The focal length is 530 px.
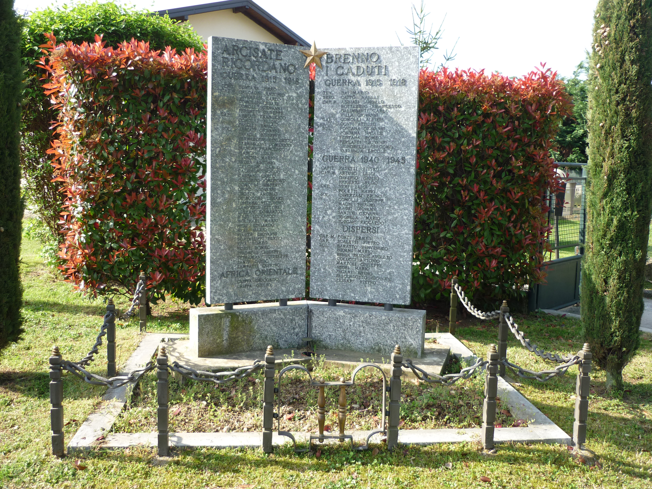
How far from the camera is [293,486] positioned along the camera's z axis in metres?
3.94

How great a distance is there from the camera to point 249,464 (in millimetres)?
4203

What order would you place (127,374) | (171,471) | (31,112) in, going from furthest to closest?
(31,112), (127,374), (171,471)

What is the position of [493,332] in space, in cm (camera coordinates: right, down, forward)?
(262, 138, 827)

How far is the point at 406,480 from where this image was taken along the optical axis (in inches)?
159

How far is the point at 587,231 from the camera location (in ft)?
20.2

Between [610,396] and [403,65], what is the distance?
4.36 meters

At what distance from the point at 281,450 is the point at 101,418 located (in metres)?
1.71

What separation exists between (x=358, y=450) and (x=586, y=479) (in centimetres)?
180

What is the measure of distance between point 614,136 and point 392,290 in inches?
117

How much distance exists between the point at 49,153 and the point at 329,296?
4.74 metres

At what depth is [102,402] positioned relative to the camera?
17.1 ft

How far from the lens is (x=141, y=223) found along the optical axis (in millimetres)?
7910

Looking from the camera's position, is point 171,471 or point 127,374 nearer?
point 171,471

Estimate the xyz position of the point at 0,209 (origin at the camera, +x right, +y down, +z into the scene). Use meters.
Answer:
(-3.50, -0.38, 5.68)

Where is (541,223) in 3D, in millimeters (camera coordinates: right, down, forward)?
(3494, -338, 8570)

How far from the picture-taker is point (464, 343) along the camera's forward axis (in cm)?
757

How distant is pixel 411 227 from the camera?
6250 mm

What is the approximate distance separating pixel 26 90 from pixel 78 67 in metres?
2.18

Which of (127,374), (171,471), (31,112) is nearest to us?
(171,471)

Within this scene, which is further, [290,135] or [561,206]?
[561,206]

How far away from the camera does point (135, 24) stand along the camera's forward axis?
10477 mm

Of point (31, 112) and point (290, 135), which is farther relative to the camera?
point (31, 112)
